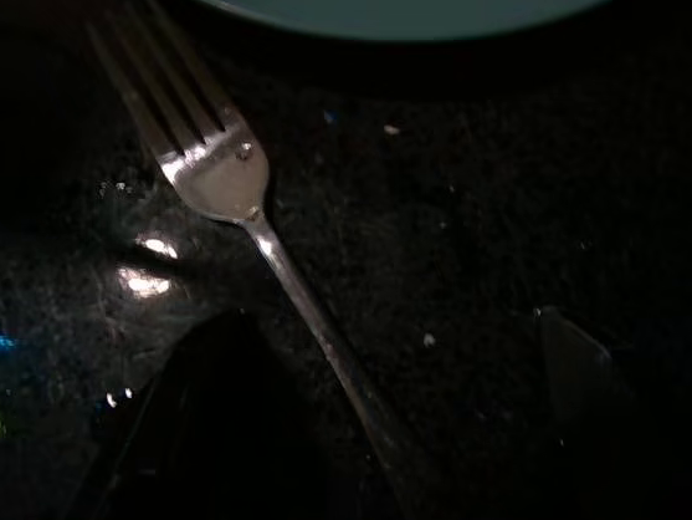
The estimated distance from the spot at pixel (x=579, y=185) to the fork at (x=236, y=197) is 8.0 centimetres.
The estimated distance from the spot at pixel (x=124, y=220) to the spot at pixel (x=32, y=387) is 4.1 centimetres.
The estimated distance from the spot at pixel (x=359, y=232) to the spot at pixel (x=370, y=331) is 2.3 centimetres.
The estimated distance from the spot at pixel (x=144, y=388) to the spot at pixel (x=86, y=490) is 1.7 centimetres.
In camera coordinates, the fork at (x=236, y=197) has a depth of 11.6 centimetres.
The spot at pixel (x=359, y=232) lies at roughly 11.5 centimetres from the camera.
